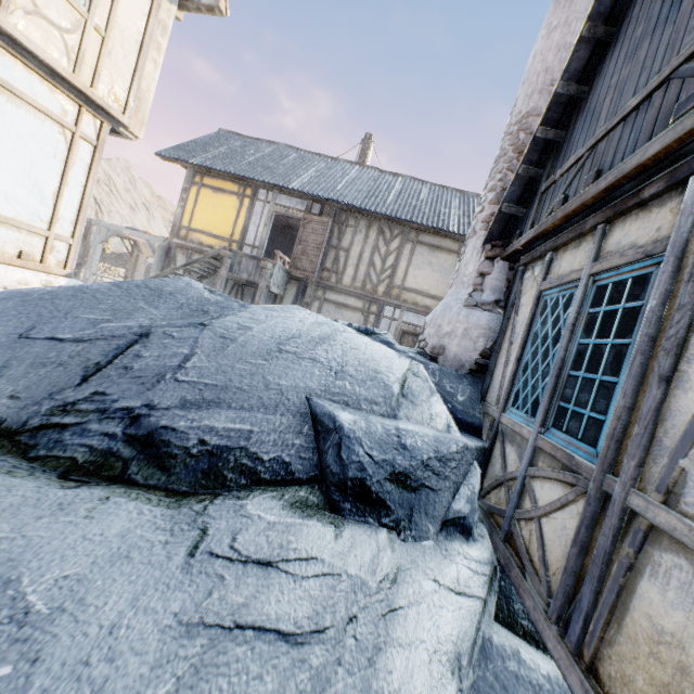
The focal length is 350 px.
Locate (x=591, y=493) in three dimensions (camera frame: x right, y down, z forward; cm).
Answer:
(144, 87, 205)

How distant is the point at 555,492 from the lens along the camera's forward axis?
96.3 inches

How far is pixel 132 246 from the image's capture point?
16.8 m

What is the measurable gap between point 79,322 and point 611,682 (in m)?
4.18

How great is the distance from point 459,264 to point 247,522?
4690 millimetres

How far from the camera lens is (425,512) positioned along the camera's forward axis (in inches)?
109

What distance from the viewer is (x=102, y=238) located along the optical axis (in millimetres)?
14047

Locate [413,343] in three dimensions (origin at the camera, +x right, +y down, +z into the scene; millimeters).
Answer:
(2470, -141, 12852)

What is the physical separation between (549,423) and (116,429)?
3239mm

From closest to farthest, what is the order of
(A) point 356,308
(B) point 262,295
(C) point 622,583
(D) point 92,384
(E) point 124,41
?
(C) point 622,583, (D) point 92,384, (E) point 124,41, (B) point 262,295, (A) point 356,308

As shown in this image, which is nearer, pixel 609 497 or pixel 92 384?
pixel 609 497

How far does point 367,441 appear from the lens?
273 centimetres

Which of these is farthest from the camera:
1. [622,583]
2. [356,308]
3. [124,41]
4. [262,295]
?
[356,308]

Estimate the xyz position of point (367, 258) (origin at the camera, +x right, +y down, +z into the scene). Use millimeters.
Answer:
(745, -3281, 12883)

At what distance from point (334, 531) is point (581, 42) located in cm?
503

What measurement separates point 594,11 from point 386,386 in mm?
4119

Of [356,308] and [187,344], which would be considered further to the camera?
[356,308]

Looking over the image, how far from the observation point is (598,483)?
2.02 metres

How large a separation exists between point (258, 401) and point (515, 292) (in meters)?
3.43

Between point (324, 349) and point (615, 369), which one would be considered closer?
point (615, 369)

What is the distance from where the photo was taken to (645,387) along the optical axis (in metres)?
1.93

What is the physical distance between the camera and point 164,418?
249 centimetres

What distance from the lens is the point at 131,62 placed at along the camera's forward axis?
625 cm
